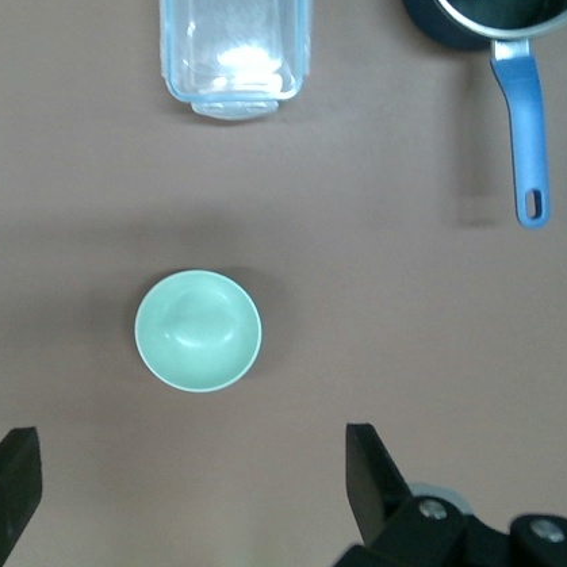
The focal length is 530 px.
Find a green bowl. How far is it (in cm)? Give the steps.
Location: (199, 320)
Edge pixels: (135, 331), (260, 331)
Span in the image = 260 - 135 = 125 px
Real span: about 13.7 cm
Distance from the camera = focal length * real span / span in the image = 530 * 13.7 / 125 = 58.1 cm
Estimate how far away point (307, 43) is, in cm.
50.4
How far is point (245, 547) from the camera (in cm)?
65.1
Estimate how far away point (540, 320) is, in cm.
59.5
